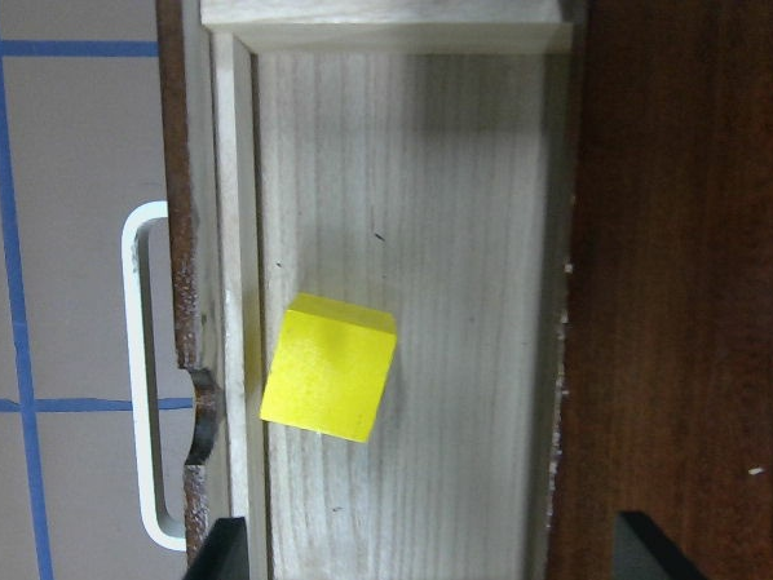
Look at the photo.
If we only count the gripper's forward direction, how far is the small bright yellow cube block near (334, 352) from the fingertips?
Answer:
88 mm
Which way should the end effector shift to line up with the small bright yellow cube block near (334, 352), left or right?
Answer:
Left
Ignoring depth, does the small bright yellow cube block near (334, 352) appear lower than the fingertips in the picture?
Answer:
No
